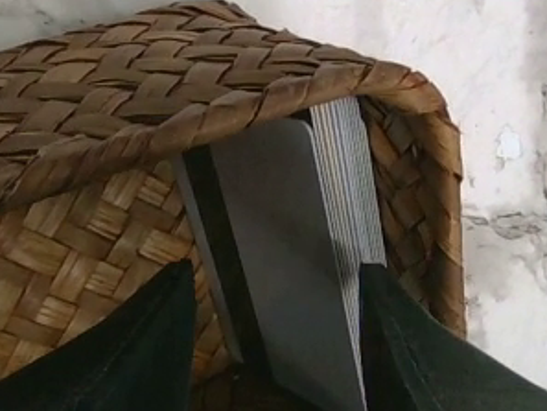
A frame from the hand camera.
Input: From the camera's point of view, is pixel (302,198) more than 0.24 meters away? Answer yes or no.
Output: no
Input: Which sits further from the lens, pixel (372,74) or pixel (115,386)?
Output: pixel (372,74)
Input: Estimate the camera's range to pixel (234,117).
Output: 0.101 meters
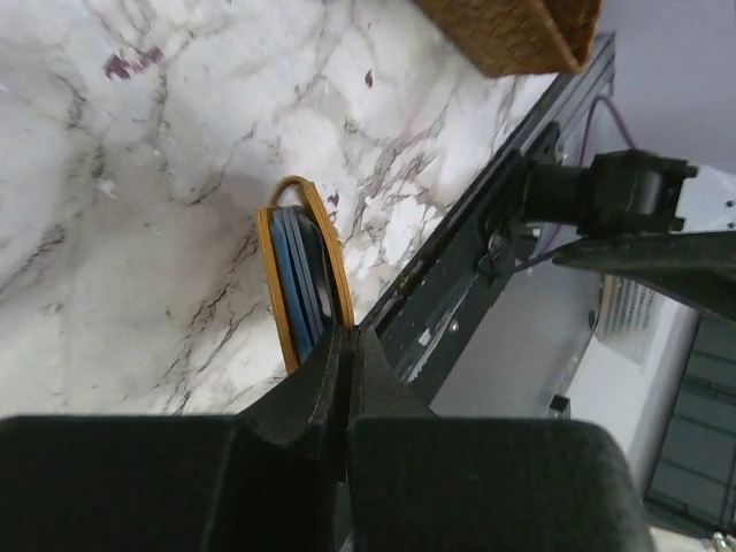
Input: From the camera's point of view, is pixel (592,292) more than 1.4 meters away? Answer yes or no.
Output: no
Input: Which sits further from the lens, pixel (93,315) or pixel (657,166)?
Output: pixel (657,166)
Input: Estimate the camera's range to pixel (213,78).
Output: 0.205 meters
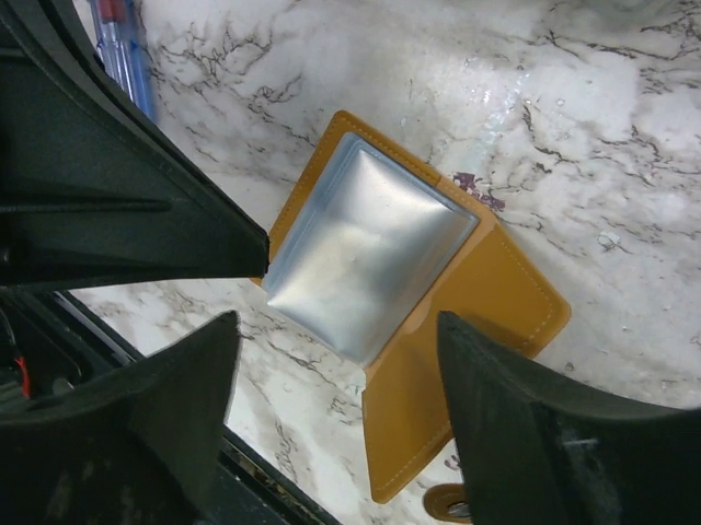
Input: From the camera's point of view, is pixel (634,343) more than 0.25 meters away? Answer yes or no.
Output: no
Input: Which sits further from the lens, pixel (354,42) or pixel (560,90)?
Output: pixel (354,42)
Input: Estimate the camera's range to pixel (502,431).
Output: 0.074 meters
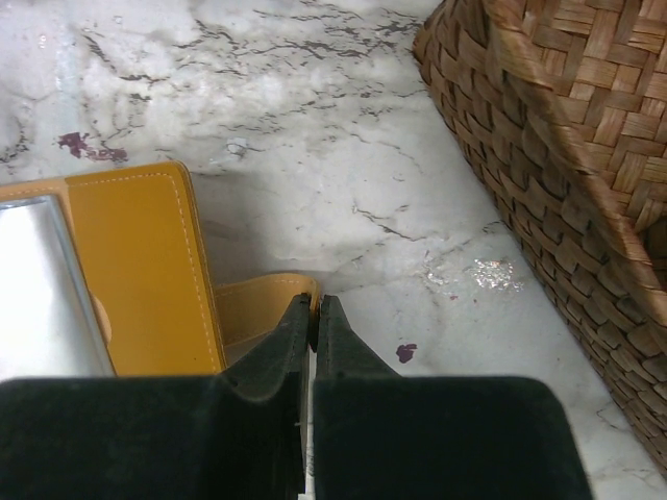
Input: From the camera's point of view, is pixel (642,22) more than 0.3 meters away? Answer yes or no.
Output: no
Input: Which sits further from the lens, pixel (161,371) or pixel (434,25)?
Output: pixel (161,371)
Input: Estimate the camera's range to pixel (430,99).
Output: 0.144 meters
